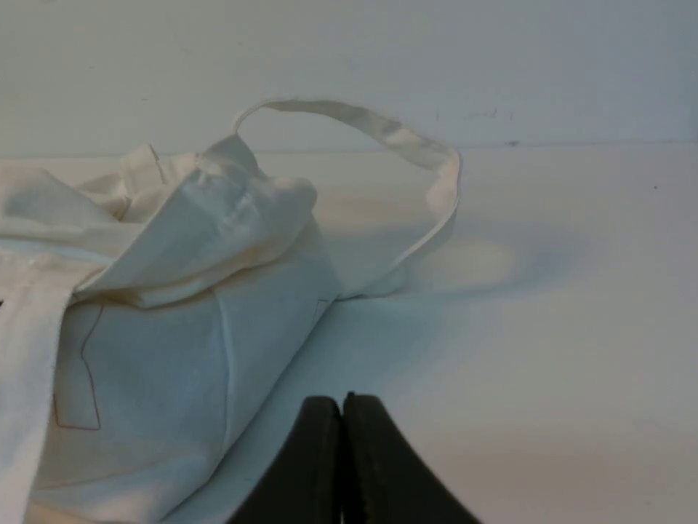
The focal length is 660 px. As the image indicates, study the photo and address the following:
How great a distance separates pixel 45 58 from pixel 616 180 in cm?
46.2

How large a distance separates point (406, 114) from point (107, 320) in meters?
0.404

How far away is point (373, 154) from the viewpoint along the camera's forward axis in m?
0.579

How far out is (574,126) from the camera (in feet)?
1.942

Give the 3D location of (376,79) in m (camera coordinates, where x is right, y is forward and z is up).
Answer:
(0.023, 0.556, 0.153)

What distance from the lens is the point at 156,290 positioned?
25.2 centimetres

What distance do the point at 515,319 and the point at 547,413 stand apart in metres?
0.074

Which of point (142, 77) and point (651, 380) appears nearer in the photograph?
point (651, 380)

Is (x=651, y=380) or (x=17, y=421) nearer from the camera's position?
(x=17, y=421)

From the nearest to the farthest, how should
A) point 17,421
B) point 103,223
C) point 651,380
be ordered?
point 17,421 → point 103,223 → point 651,380

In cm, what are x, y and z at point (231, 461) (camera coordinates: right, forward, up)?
(-5.2, 29.0, -8.9)

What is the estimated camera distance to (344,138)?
59.0cm

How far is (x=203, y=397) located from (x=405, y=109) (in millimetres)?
378

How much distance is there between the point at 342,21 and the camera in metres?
0.522

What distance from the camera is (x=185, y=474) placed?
25.4 centimetres

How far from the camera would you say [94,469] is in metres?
0.230

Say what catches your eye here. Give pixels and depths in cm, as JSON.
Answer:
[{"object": "white cloth bag", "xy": [146, 349], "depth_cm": 24.4}]

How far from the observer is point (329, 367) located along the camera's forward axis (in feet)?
1.121
